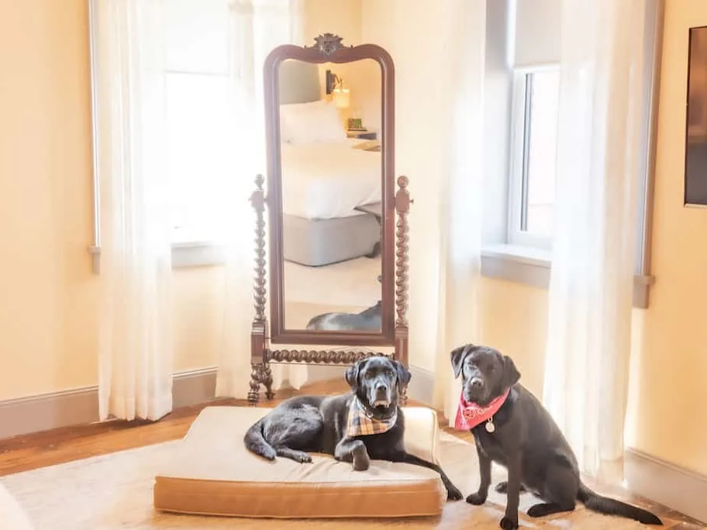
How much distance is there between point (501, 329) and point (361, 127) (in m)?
1.12

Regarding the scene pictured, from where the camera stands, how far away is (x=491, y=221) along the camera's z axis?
374 cm

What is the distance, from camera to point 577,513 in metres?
2.78

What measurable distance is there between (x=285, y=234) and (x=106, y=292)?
0.86 meters

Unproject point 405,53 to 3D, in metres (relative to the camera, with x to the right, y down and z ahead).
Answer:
(0.27, -1.10, 4.06)

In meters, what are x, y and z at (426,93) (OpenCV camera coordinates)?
(0.37, -0.86, 3.92)

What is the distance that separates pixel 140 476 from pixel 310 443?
27.7 inches

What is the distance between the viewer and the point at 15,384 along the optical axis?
3541 millimetres

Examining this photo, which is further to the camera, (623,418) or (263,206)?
(263,206)

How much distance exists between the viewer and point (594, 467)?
2.95m

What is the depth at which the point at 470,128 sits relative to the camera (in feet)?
11.4

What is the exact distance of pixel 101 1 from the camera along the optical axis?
11.3 feet

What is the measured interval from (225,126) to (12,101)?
3.22ft

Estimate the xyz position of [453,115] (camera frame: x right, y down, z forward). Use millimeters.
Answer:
(445, -661, 3473)

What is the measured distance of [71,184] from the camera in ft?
11.7

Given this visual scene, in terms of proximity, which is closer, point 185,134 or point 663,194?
point 663,194

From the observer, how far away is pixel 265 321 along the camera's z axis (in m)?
3.74

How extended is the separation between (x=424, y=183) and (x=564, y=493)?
1.80 metres

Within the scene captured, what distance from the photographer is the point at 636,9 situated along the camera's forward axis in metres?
2.74

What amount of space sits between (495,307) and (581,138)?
99 centimetres

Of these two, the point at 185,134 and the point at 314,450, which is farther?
the point at 185,134
